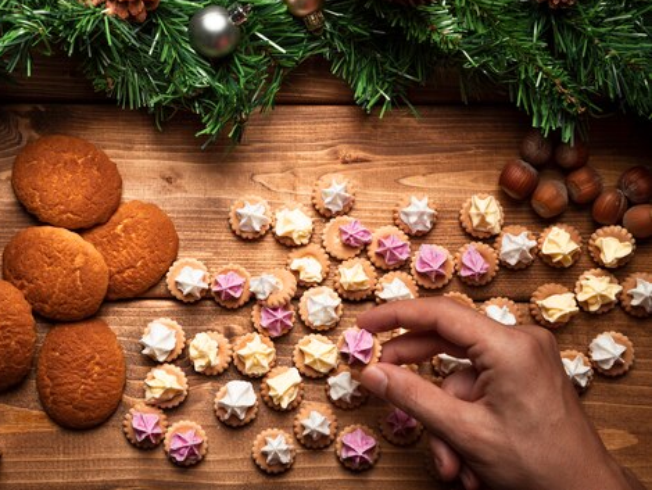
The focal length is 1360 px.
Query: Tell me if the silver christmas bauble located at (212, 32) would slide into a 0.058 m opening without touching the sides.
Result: yes
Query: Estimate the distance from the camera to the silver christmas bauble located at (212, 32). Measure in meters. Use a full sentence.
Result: The silver christmas bauble located at (212, 32) sits 0.787 m from the camera.
